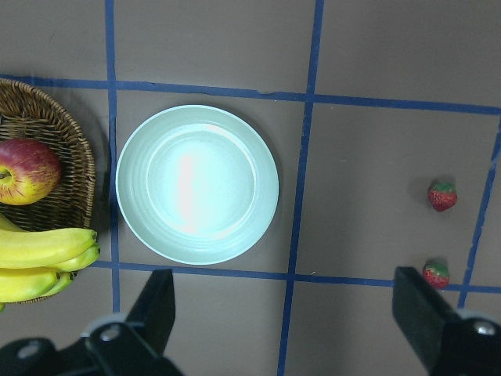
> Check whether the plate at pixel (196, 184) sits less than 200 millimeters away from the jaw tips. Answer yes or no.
No
